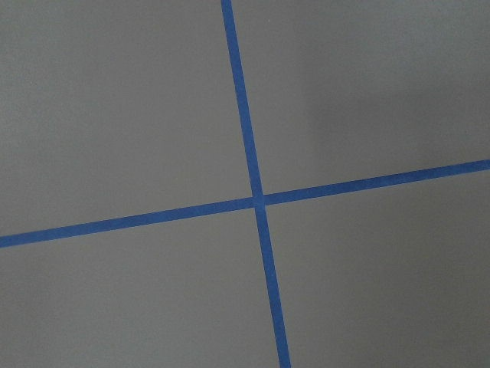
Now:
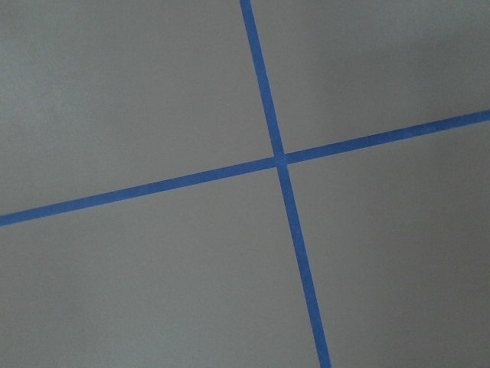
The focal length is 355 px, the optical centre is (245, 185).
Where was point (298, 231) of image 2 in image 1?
[272, 273]
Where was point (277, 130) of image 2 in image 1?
[257, 171]
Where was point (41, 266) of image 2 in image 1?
[1, 298]
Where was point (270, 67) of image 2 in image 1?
[253, 108]
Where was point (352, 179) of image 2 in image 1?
[328, 223]
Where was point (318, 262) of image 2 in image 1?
[290, 306]
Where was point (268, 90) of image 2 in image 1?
[250, 131]
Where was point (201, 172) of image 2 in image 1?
[178, 209]
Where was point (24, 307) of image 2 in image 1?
out of view
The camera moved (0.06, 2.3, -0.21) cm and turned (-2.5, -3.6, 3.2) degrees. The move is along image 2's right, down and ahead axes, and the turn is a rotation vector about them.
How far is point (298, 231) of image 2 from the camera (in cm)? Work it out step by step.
In image 1: (272, 273)
Lens distortion: small
With the camera's turn undone = (272, 273) rotated by (2.5, 3.6, -3.2) degrees = (299, 255)
Disparity in y = 255 − 231 = 24 px
Pixels from centre = 255 − 185 = 70 px
Depth = (focal length × move down − pixels from centre × move ahead) / disparity = (355 × 2.3 − 70 × (-0.21)) / 24 = (816.5 − (-14.7)) / 24 = 831.2 / 24 = 34.6 cm
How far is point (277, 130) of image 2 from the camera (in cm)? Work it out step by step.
In image 1: (257, 171)
Lens distortion: small
With the camera's turn undone = (257, 171) rotated by (2.5, 3.6, -3.2) degrees = (278, 154)
Disparity in y = 154 − 130 = 24 px
Pixels from centre = 154 − 185 = -31 px
Depth = (focal length × move down − pixels from centre × move ahead) / disparity = (355 × 2.3 − (-31) × (-0.21)) / 24 = (816.5 − 6.51) / 24 = 809.99 / 24 = 33.7 cm
